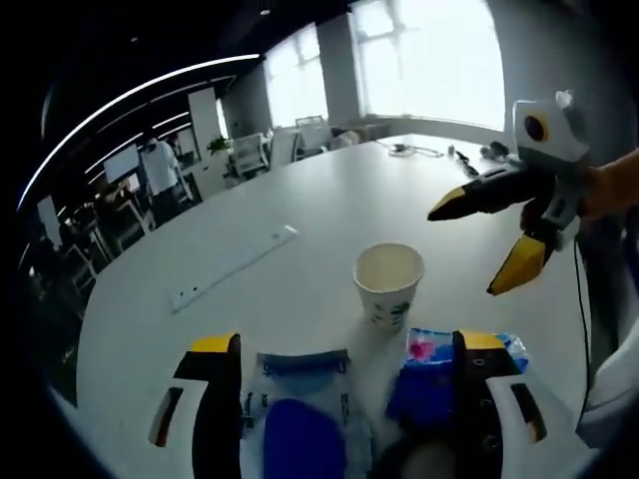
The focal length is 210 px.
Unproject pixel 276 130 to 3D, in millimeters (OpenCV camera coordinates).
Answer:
(-1081, -1958, 3106)

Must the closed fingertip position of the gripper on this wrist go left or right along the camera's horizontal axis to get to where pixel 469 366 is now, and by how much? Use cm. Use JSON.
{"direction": "right", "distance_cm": 5.3}

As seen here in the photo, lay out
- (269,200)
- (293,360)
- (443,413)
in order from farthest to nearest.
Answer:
1. (269,200)
2. (293,360)
3. (443,413)

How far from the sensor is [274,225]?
18.66 inches

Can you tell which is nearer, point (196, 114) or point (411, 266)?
point (411, 266)

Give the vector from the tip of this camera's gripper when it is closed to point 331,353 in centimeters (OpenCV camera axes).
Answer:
(-0.5, 5.2, 5.9)

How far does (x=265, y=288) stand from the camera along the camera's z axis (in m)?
0.31

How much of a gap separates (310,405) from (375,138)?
93.65 inches

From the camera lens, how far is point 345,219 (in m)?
0.45

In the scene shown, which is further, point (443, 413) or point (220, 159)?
point (220, 159)

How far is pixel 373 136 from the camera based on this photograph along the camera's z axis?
2068 mm

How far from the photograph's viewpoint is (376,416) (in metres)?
0.15

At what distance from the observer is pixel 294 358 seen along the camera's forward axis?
185 millimetres

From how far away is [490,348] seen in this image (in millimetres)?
66

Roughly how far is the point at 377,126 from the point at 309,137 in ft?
2.54

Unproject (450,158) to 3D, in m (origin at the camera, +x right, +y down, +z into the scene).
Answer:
(0.522, -0.410, 0.838)

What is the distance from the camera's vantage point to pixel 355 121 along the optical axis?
7.906 feet

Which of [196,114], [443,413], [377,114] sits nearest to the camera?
[443,413]

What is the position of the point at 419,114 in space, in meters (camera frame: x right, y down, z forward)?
(0.866, -1.418, 1.854)

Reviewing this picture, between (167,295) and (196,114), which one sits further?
(196,114)

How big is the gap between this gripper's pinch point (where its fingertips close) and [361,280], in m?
0.10

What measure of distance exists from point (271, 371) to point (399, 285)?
173mm

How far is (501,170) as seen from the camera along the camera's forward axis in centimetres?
16.1

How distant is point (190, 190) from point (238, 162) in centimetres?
80.6

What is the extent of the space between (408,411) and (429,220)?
18.6 cm

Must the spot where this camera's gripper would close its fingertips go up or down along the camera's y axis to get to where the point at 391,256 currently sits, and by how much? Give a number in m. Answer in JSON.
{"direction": "up", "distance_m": 0.038}

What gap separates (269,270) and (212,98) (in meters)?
5.93
